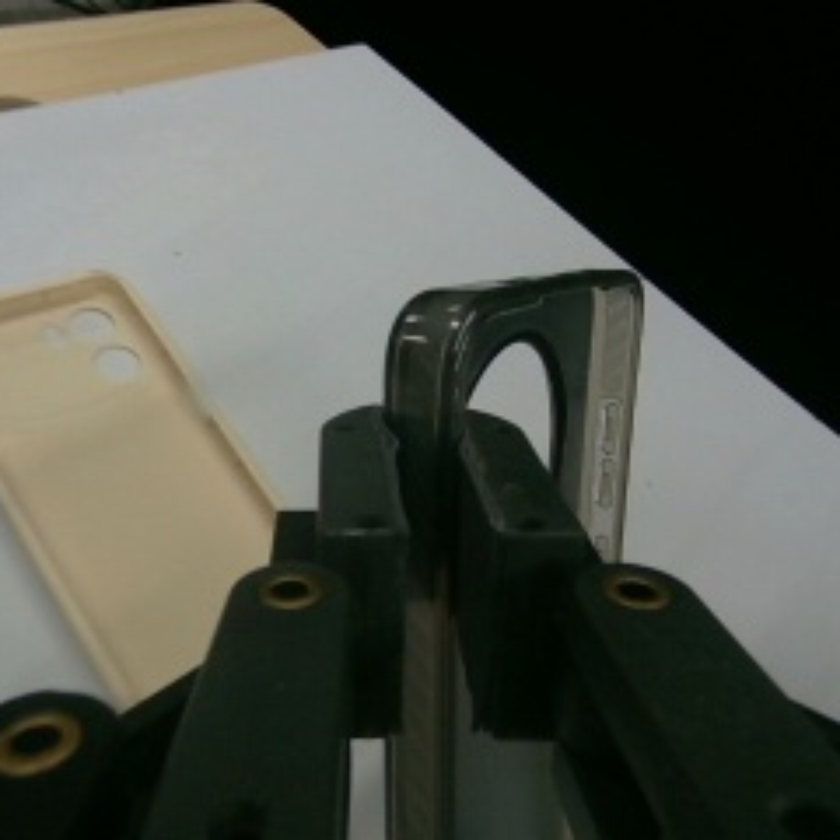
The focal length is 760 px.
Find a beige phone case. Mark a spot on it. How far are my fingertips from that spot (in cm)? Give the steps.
Where the fingertips would meet: at (416, 470), depth: about 11.4 cm
Beige phone case: at (85, 456), depth: about 26.9 cm
Ahead = object depth - fingertip depth = 26.9 - 11.4 = 15.5 cm
Right of the fingertips: about -10.4 cm
Down from the fingertips: about 0.5 cm
Straight-line distance = sqrt(ahead^2 + right^2 + down^2) = sqrt(15.5^2 + (-10.4)^2 + 0.5^2) = 18.7 cm
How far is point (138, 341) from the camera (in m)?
0.307
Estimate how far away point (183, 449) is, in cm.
28.5
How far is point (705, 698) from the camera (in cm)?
5.8
